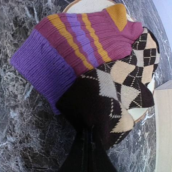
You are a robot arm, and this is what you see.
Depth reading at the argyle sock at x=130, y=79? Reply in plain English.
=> Estimated at 169 mm.
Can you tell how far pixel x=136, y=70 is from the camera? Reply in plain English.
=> Its depth is about 171 mm.
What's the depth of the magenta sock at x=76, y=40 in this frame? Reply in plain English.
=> The camera is 121 mm from the magenta sock at x=76, y=40.
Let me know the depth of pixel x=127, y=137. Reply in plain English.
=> 192 mm, roughly.
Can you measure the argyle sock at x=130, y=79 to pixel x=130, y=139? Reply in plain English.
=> 112 mm
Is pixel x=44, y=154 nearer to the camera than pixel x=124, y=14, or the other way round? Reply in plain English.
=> That's pixel x=44, y=154.
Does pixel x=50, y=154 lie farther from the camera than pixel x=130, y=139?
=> no
